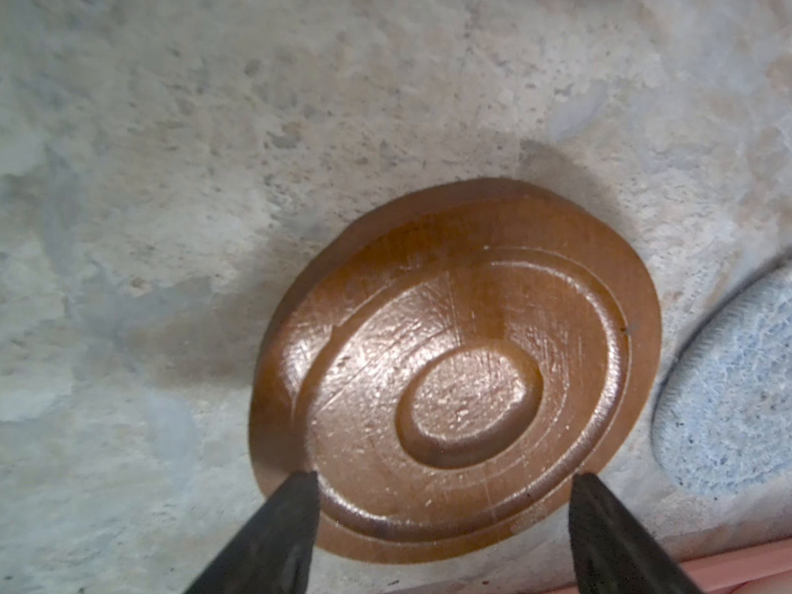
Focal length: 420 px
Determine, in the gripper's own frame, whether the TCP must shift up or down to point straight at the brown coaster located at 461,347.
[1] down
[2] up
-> [2]
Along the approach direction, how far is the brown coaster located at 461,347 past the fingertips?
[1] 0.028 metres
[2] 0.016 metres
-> [2]
